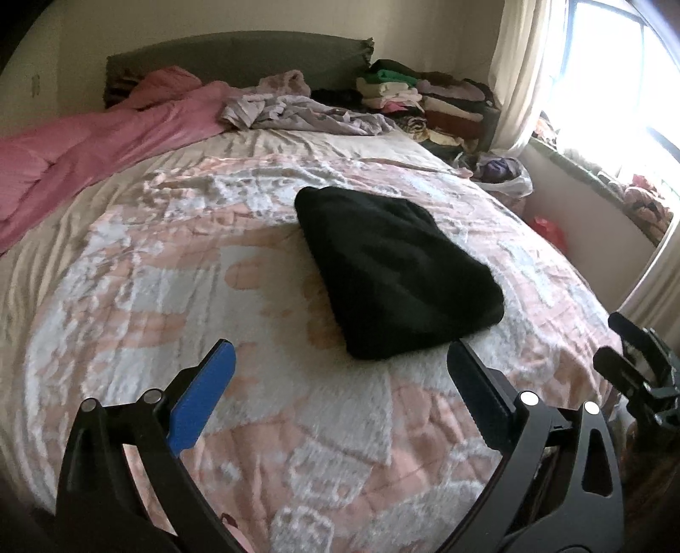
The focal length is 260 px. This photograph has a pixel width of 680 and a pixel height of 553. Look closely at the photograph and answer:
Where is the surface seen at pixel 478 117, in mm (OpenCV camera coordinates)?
(1011, -1119, 1473)

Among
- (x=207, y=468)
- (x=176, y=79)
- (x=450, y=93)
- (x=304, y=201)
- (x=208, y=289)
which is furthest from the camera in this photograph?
(x=450, y=93)

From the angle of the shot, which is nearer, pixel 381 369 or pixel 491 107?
pixel 381 369

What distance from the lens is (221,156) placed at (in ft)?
1.97

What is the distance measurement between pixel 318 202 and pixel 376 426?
0.26 metres

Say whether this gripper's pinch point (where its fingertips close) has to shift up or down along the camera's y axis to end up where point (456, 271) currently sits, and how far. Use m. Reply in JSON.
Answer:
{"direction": "up", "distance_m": 0.035}

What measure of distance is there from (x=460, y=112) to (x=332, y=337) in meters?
1.88

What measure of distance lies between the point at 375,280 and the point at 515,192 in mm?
1530

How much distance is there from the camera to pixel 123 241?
285mm

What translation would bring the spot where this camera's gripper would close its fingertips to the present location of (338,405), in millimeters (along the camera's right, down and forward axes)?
(0, 72, 59)

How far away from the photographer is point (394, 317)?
8.20 inches

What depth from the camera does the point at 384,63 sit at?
4.450 feet

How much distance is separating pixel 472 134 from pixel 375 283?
1.90 metres

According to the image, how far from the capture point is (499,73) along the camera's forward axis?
4.150ft

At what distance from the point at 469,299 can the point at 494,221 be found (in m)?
0.38

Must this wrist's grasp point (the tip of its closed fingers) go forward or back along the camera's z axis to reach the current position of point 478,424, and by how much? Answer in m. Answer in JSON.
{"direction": "back", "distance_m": 0.058}

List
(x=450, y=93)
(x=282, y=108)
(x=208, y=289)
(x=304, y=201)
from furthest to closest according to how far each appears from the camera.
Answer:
(x=450, y=93) → (x=282, y=108) → (x=304, y=201) → (x=208, y=289)

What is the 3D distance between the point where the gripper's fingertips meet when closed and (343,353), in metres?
0.10

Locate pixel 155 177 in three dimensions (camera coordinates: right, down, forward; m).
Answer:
(-0.401, -0.205, 0.441)

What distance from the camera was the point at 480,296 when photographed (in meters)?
0.24

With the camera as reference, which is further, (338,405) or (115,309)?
(115,309)

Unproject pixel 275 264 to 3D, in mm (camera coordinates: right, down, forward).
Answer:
(-77, -8, 306)

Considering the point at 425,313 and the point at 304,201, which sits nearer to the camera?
the point at 425,313

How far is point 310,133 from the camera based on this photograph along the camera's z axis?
846 millimetres

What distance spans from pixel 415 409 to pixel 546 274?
1.305 ft

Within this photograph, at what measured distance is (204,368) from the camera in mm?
83

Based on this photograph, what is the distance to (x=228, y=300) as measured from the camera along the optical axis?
25.6 cm
